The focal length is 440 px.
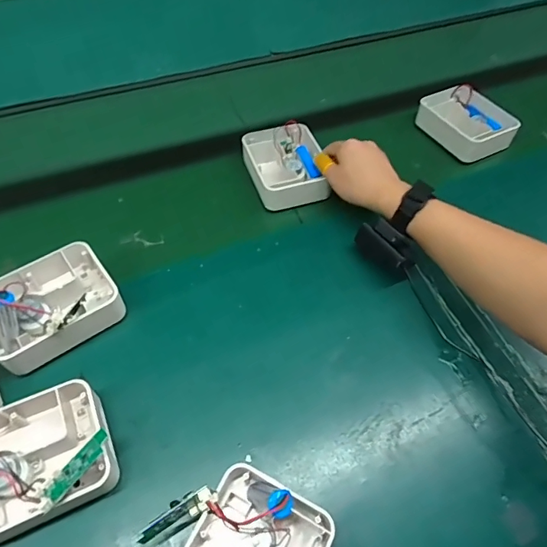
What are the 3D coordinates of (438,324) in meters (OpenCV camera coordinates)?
(0.182, 0.057, 0.489)

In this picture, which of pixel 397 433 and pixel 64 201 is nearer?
pixel 397 433

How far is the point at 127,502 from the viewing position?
1.289ft

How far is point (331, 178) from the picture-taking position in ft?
1.826

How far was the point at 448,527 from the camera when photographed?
1.267ft

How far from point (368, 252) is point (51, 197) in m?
0.458

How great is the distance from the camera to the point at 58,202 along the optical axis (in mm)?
626

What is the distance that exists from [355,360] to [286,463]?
0.127m

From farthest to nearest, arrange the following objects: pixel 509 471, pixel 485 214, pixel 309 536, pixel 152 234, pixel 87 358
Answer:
pixel 485 214 → pixel 152 234 → pixel 87 358 → pixel 509 471 → pixel 309 536

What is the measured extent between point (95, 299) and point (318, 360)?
0.254 m

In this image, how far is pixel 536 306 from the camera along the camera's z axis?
0.399m

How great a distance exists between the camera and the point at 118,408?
17.13 inches

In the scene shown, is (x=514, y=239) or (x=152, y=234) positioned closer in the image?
(x=514, y=239)

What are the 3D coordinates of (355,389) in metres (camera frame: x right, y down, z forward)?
(0.085, 0.120, 0.455)

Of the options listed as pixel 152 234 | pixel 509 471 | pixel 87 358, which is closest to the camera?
pixel 509 471

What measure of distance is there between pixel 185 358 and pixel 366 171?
296 mm

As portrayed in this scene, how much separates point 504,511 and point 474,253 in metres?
0.237

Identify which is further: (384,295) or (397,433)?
(384,295)

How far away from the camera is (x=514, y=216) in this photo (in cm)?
70.5

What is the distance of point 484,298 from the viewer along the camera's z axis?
442 millimetres

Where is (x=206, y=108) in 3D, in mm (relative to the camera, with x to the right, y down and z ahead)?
(-108, -266, 712)

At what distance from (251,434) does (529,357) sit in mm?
305

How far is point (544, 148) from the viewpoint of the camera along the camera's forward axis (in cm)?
67.8
